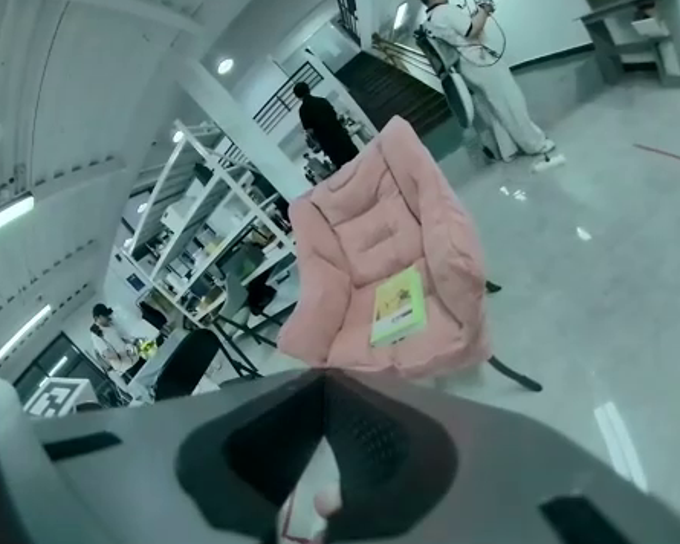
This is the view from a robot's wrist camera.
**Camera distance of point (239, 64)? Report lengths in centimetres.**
Roughly 330.2 cm.

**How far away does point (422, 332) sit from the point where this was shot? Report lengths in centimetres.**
Roughly 53.0 cm.

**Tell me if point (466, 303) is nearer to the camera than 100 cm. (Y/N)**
Y.

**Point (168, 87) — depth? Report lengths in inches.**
Roughly 58.4 in.

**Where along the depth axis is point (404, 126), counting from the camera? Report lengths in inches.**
Roughly 26.5 in.

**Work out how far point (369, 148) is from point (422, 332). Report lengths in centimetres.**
Roughly 67.2 cm.

